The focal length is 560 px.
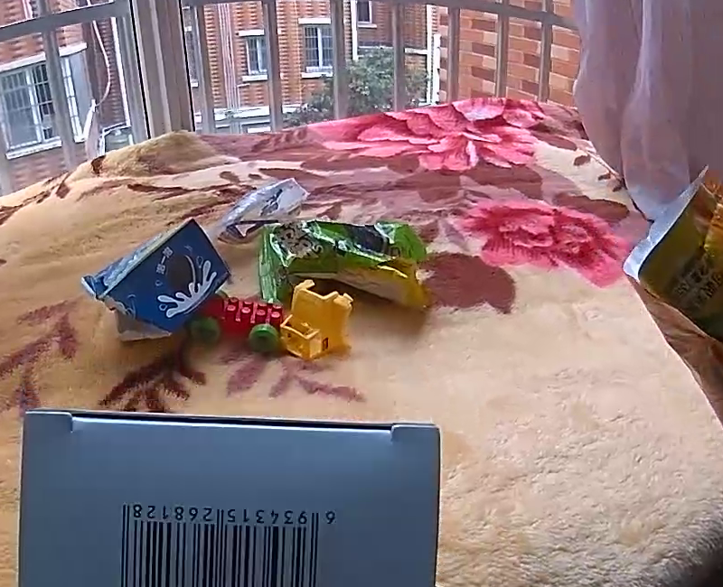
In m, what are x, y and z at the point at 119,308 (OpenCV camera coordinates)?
(-0.140, 0.006, 0.305)

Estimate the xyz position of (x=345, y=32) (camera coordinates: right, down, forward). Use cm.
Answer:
(-0.4, -43.9, 86.2)

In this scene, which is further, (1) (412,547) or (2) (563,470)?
(2) (563,470)

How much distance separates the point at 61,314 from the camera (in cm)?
35.9

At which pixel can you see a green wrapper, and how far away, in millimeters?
(340, 256), 399 millimeters

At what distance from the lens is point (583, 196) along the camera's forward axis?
2.228ft

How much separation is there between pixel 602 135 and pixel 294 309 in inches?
23.06

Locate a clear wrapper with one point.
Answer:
(265, 206)

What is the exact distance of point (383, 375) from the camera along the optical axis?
341 millimetres

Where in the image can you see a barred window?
[137,4]

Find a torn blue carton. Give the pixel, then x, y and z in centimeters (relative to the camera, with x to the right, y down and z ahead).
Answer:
[159,284], at (-12.2, -0.8, 32.6)

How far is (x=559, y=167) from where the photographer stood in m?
0.755

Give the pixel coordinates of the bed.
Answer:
[543,401]

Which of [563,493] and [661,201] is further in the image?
[661,201]

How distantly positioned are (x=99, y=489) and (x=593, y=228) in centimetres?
61.3

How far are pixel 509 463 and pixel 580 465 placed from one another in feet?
0.136

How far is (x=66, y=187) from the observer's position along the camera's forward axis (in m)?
0.600

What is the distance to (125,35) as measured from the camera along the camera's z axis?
69.1 centimetres

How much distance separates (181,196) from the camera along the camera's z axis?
568 mm

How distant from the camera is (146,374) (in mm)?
325

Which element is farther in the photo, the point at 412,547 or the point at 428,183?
the point at 428,183
